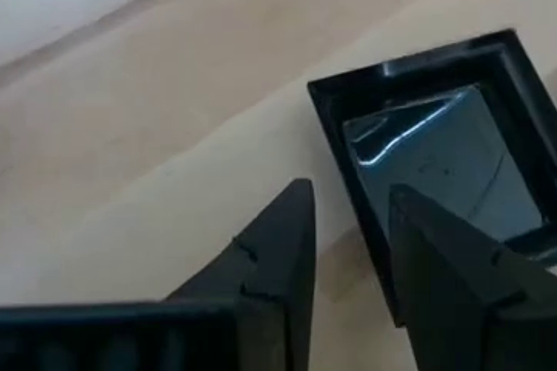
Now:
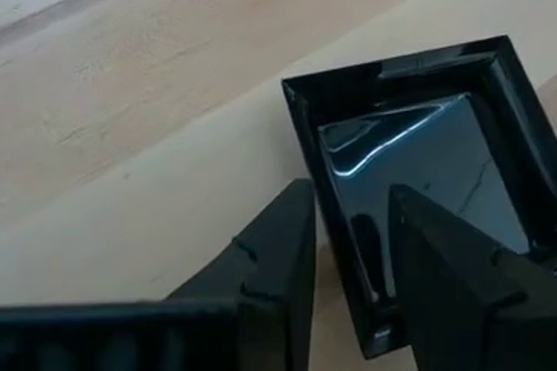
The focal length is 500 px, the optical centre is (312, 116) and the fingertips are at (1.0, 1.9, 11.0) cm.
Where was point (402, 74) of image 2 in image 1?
[416, 70]
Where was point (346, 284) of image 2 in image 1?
[376, 263]
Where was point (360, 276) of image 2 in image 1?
[388, 258]
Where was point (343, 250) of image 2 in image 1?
[371, 233]
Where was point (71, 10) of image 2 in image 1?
[107, 27]
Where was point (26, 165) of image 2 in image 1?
[77, 169]
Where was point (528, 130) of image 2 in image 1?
[537, 116]
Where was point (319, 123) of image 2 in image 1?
[343, 119]
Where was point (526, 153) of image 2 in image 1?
[536, 138]
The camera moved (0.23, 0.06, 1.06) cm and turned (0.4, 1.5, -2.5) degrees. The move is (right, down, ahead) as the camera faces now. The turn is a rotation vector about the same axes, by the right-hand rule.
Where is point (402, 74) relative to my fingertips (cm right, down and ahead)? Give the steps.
Same point in image 1: (416, 70)
Lens distortion: small
With the camera's turn undone = (416, 70) rotated by (-0.4, -1.5, 2.5) degrees = (404, 78)
Shift in y = 78 - 74 = 4 px, too small to triangulate
Estimated depth ≈ 12.3 cm
Right of the camera = (x - centre x) × depth / focal length = (402 - 312) × 12.3 / 500 = 2.2 cm
Down from the camera = (y - centre y) × depth / focal length = (74 - 116) × 12.3 / 500 = -1.0 cm
From the fingertips = (right, down, depth) - fingertips = (2.2, -1.0, 12.3) - (1.0, 1.9, 11.0) = (1.2, -2.9, 1.3) cm
Is that point where the fingertips would close? no
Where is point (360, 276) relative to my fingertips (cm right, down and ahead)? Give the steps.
Same point in image 1: (388, 258)
Lens distortion: small
With the camera's turn undone = (388, 258) rotated by (-0.4, -1.5, 2.5) degrees = (368, 264)
Shift in y = 264 - 276 = -12 px
Pixels from centre = 264 - 116 = 148 px
Depth = (focal length × move down - pixels from centre × move ahead) / shift = (500 × 0.06 - 148 × 1.06) / (-12) = (30 - 156.88) / (-12) = -126.88 / (-12) = 10.6 cm
Right of the camera = (x - centre x) × depth / focal length = (360 - 312) × 10.6 / 500 = 1.0 cm
Down from the camera = (y - centre y) × depth / focal length = (276 - 116) × 10.6 / 500 = 3.4 cm
From the fingertips = (right, down, depth) - fingertips = (1.0, 3.4, 10.6) - (1.0, 1.9, 11.0) = (0.0, 1.5, -0.4) cm
Is that point where the fingertips would close? maybe
